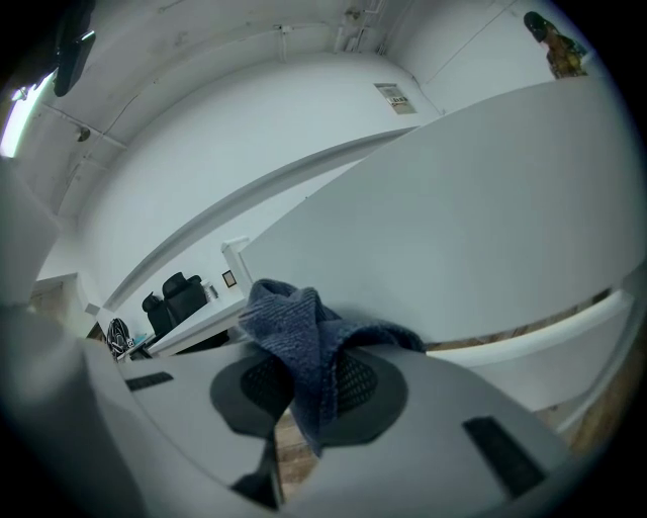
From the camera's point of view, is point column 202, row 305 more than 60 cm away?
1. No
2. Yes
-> 2
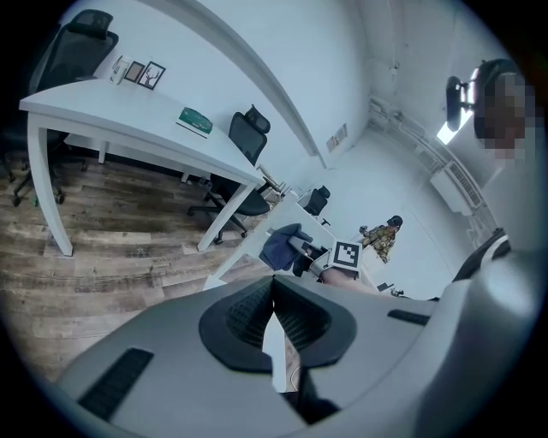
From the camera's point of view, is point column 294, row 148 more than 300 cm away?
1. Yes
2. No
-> 2
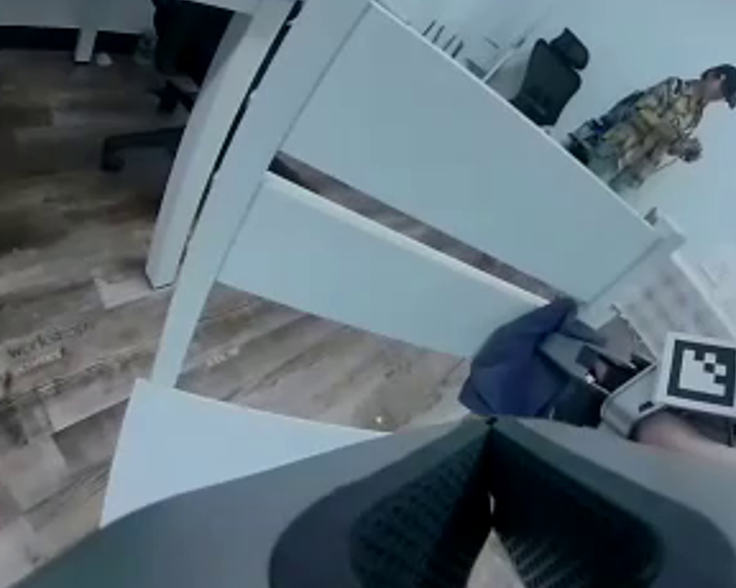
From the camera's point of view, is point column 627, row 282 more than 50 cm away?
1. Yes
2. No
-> 2
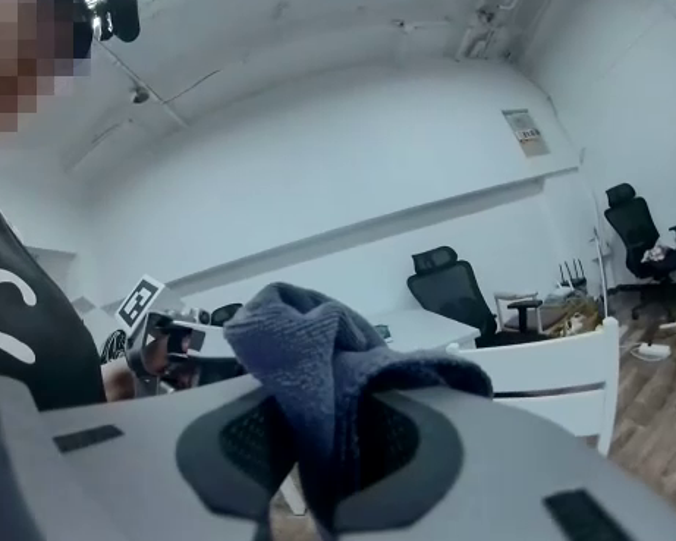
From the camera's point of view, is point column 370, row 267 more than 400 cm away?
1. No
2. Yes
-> 1
